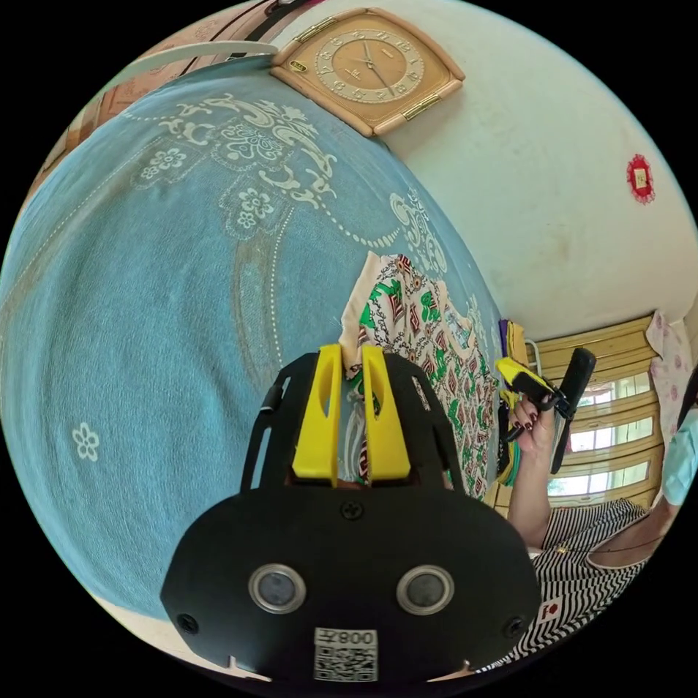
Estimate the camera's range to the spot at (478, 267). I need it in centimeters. Its depth is about 90.5 centimeters.
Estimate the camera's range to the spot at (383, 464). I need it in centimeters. Its depth is about 6.3 centimeters.
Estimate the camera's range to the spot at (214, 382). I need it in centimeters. Its depth is about 12.6 centimeters.
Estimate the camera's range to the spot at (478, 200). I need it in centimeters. Its depth is about 56.0 centimeters.
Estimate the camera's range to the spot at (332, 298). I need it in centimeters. Its depth is about 21.5 centimeters.
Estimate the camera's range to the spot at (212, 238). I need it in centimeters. Its depth is about 13.6 centimeters.
